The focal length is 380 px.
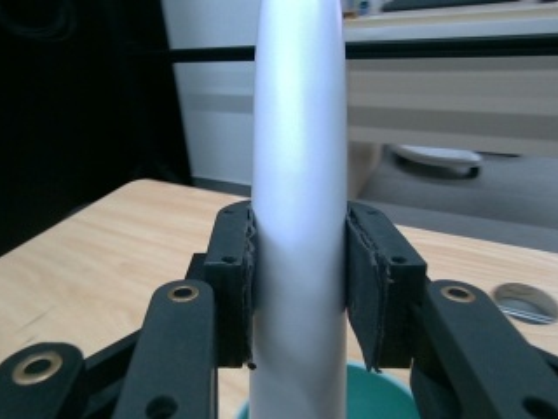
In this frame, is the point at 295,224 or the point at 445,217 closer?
the point at 295,224

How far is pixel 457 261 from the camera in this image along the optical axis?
37.6 centimetres

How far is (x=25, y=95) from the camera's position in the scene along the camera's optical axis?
810 mm

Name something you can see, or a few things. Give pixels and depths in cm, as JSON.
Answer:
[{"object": "grommet", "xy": [527, 304], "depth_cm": 32.3}]

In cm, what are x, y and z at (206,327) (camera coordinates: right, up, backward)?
(-1.2, -1.9, -6.1)

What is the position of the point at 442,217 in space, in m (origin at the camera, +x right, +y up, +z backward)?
(0.631, -0.031, -1.490)

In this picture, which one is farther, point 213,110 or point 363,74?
point 213,110

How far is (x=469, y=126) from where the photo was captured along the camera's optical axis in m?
1.208

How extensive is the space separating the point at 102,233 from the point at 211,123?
1.144 metres

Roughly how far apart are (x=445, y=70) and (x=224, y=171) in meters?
0.926

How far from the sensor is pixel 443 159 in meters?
1.720

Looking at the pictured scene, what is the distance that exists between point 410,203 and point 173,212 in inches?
50.97

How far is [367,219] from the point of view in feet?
0.308

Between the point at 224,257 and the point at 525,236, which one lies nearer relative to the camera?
the point at 224,257

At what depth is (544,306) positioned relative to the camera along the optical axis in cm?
32.0

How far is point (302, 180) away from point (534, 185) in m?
1.891

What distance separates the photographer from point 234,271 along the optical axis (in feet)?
0.238

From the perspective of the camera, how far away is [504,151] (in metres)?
1.201
